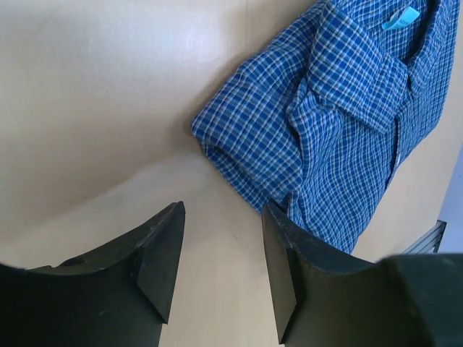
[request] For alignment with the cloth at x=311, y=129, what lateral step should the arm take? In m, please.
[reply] 0.053 right
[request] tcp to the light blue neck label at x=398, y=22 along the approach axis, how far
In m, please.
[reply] 0.124
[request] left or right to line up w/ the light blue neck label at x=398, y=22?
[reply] right
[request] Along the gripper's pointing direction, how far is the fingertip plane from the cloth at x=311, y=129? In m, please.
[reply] 0.047
